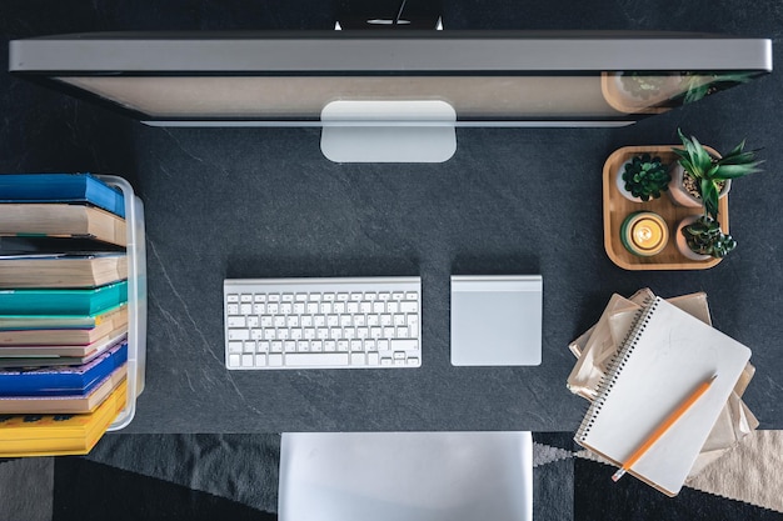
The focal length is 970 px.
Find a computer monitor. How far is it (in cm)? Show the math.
Pixel: (390, 80)
Edges: (9, 61), (759, 74)
Apparent span = sqrt((759 - 9)**2 + (74 - 61)**2) = 750 px
Physical span ~ 75.6 cm
Distance = focal length * physical span / apparent span = 970 * 75.6 / 750 = 97.8 cm
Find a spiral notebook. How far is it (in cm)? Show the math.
Pixel: (659, 390)
Edges: (607, 477), (699, 320)
Apparent span = sqrt((699 - 607)**2 + (477 - 320)**2) = 182 px
Physical span ~ 22.9 cm
Distance = focal length * physical span / apparent span = 970 * 22.9 / 182 = 122.0 cm
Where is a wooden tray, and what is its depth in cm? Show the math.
Pixel: (654, 205)
Edges: (607, 159), (687, 269)
Apparent span = sqrt((687 - 607)**2 + (269 - 159)**2) = 136 px
Physical span ~ 17.8 cm
Distance = focal length * physical span / apparent span = 970 * 17.8 / 136 = 127.0 cm
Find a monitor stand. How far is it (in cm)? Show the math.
Pixel: (388, 131)
Edges: (322, 131), (455, 131)
Apparent span = 455 - 322 = 133 px
Physical span ~ 17.5 cm
Distance = focal length * physical span / apparent span = 970 * 17.5 / 133 = 127.6 cm
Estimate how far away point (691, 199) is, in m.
1.230
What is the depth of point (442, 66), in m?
0.929
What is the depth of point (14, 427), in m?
1.089
